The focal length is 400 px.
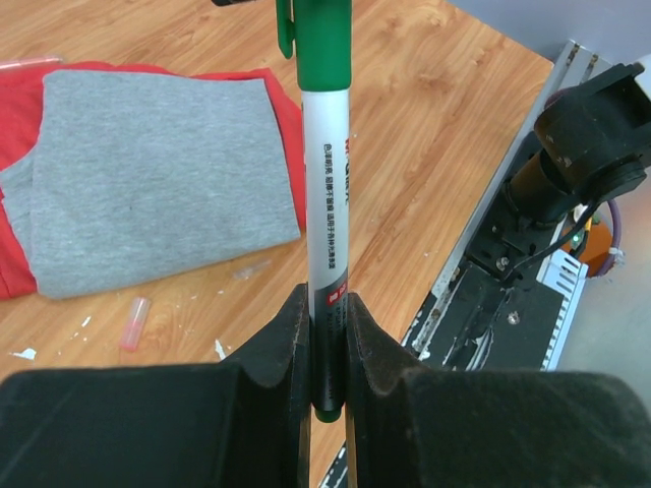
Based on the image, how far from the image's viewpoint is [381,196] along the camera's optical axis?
1.286 ft

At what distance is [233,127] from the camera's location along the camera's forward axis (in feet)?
1.14

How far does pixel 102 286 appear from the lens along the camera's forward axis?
294 millimetres

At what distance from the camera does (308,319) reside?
112 millimetres

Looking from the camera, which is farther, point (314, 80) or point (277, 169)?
point (277, 169)

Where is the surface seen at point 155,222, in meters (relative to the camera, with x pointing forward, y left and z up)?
(0.303, 0.135, 0.020)

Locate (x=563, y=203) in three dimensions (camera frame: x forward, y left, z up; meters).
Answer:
(0.355, -0.209, 0.040)

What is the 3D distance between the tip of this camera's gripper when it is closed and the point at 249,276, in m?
0.20

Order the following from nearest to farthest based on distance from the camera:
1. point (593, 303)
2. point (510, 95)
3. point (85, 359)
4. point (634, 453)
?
point (634, 453), point (85, 359), point (593, 303), point (510, 95)

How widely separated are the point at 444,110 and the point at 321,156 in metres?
0.42

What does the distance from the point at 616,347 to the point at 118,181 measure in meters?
0.46

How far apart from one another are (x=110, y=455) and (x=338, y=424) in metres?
0.30

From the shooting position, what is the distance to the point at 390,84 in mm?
459

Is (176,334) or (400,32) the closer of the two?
(176,334)

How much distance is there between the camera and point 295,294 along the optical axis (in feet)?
0.45

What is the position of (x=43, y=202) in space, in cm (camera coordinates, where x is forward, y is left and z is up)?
(28.8, 21.2, 3.3)

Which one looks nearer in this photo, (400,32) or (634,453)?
(634,453)

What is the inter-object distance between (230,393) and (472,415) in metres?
0.02

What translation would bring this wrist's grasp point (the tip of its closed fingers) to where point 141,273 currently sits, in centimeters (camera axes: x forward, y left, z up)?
(15.0, 14.3, -0.1)

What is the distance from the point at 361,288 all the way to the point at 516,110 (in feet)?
1.03

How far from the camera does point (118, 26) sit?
42.0cm

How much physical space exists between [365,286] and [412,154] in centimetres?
16.2

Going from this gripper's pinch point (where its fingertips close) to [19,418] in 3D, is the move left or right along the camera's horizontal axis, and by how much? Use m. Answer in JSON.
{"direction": "left", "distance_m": 0.025}

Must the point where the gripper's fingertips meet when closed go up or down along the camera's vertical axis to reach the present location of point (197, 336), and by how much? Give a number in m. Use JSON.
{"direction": "down", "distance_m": 0.050}

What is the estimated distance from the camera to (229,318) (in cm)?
31.7

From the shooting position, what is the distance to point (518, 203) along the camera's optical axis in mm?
388

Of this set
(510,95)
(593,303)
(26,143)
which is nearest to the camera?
(26,143)
